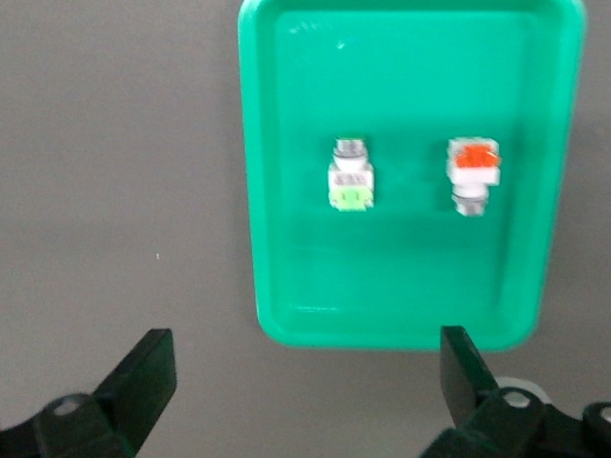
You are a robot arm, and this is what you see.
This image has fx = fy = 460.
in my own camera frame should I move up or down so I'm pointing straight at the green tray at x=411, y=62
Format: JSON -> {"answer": "up"}
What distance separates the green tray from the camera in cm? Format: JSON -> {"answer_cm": 38}
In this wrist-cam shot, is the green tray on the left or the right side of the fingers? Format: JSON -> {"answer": "right"}
